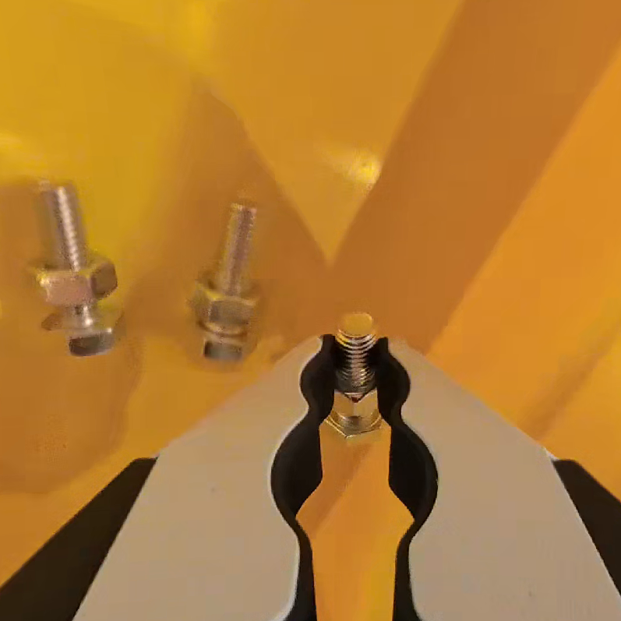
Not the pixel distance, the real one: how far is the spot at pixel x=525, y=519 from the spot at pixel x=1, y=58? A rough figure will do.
about 13 centimeters
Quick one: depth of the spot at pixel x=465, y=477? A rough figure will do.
about 9 centimeters
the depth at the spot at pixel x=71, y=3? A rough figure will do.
about 14 centimeters
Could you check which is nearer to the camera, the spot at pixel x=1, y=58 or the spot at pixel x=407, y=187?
the spot at pixel x=1, y=58
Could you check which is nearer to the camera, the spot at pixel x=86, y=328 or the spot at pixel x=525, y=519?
the spot at pixel x=525, y=519
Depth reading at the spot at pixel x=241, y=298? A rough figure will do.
about 15 centimeters
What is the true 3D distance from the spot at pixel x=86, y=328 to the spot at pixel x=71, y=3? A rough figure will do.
about 6 centimeters
